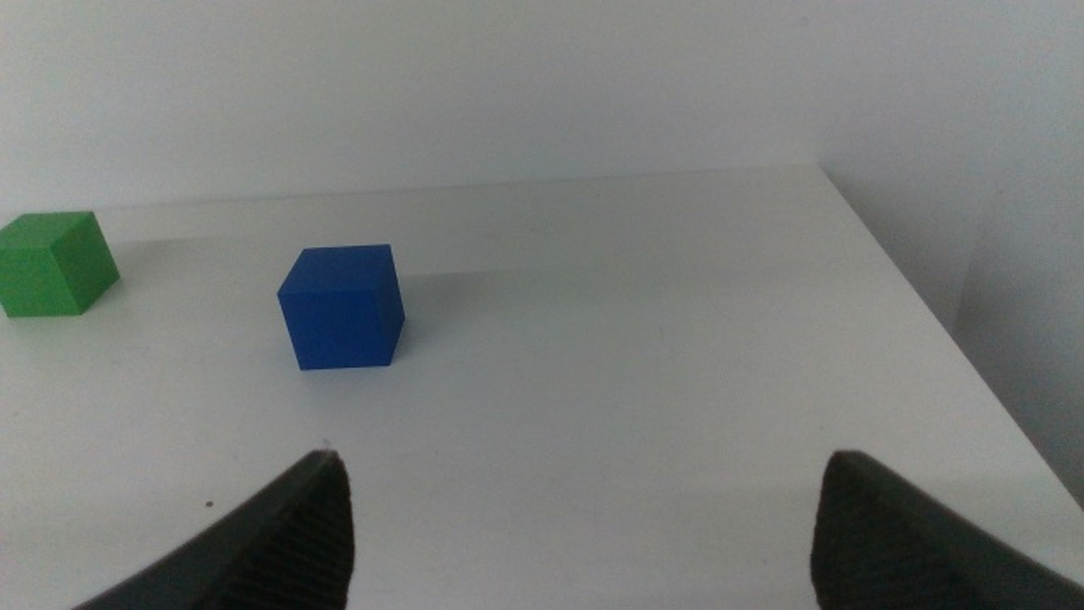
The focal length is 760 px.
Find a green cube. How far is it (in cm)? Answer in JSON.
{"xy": [55, 265], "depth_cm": 48.0}
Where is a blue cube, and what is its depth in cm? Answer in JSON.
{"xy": [341, 305], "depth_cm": 40.4}
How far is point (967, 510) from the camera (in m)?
0.311
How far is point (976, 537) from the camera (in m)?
0.089
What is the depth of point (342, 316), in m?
0.407
